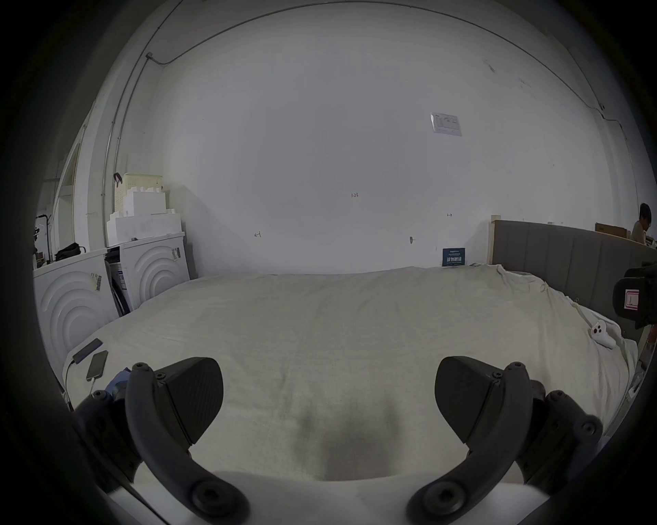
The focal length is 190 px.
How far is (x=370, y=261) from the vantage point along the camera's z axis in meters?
1.174

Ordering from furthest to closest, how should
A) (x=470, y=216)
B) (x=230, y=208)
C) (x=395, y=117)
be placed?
(x=230, y=208) > (x=470, y=216) > (x=395, y=117)

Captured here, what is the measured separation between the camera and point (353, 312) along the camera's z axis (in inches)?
24.44

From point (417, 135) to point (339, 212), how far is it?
72.4 centimetres

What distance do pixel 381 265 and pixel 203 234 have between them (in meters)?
1.298

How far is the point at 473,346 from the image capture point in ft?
1.206

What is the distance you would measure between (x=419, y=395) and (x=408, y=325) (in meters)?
0.250

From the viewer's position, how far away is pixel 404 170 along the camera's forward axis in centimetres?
103.2

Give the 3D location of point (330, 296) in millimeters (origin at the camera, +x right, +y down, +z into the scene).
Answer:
(4, 134, 770)

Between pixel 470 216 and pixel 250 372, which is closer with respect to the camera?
pixel 250 372

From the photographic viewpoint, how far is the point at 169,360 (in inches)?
14.00

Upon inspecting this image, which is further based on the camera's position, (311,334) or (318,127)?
(318,127)

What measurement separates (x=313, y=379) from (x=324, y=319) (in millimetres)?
252

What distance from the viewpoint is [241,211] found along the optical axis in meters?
1.194

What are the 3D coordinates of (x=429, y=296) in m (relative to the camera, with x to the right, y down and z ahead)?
(0.387, 0.129, 0.681)

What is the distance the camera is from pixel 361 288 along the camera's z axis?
83.1 centimetres

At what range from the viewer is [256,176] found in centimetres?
113.3

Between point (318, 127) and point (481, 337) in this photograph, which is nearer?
point (481, 337)

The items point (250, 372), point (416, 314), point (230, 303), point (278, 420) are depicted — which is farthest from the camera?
point (230, 303)

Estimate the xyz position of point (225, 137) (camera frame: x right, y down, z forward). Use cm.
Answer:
(-75.5, -91.8, 108.6)

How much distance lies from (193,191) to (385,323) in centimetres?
157.1

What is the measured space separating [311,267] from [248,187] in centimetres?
67.8

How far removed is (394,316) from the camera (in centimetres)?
57.2
